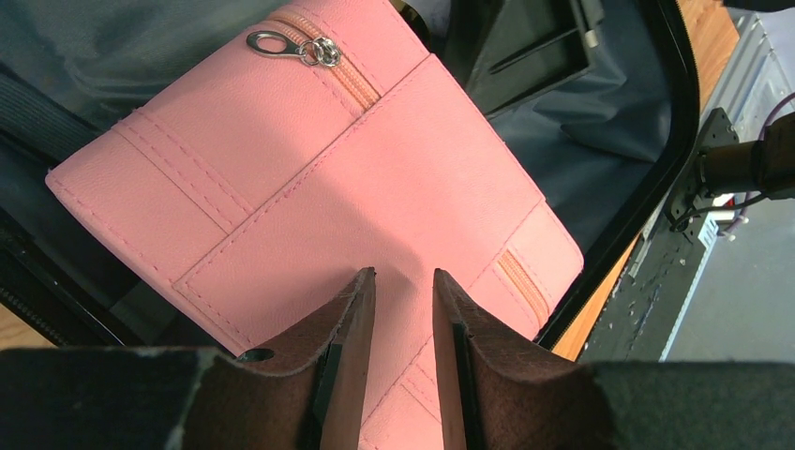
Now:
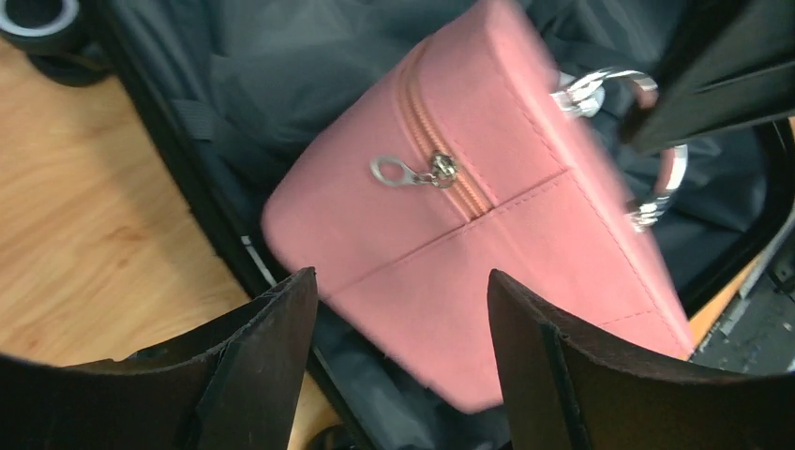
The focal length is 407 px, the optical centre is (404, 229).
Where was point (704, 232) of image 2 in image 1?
[617, 166]
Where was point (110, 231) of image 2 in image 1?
out of view
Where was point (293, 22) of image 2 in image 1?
out of view
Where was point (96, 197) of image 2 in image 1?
out of view
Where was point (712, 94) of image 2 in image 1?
moved
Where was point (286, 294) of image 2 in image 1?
on the gripper
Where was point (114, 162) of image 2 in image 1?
out of view
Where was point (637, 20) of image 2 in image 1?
out of view
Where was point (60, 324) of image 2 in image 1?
out of view
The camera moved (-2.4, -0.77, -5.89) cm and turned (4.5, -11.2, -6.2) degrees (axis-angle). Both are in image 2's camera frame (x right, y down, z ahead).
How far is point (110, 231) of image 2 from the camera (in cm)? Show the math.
Same point in image 1: out of view, so can't triangulate
Estimated depth ≈ 29.2 cm
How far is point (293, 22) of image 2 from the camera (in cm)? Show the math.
Same point in image 1: out of view, so can't triangulate
Estimated depth ≈ 32.1 cm
